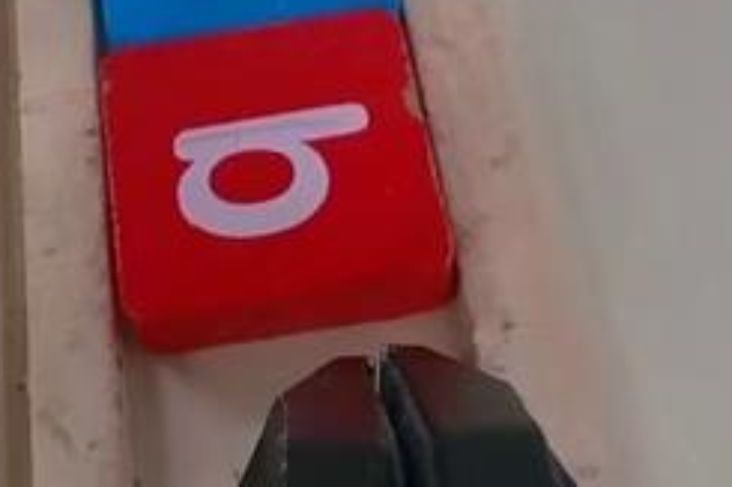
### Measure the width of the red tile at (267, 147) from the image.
Roughly 2.9 cm.

